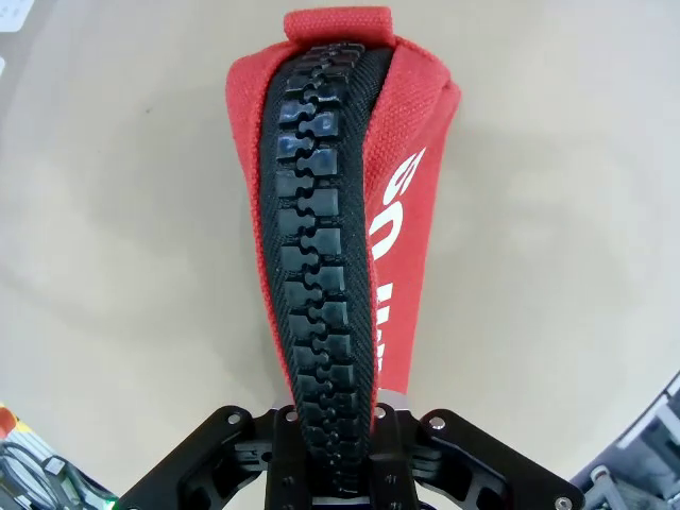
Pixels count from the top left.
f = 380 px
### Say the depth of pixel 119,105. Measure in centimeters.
Approximately 17.0 cm.

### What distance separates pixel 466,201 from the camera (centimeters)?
Roughly 17.6 cm.

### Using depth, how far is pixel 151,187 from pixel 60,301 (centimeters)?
That's roughly 11.5 cm.

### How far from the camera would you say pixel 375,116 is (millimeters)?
Estimated at 73 mm.

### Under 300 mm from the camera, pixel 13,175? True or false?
True.

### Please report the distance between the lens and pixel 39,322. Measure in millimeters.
It's roughly 220 mm from the lens.

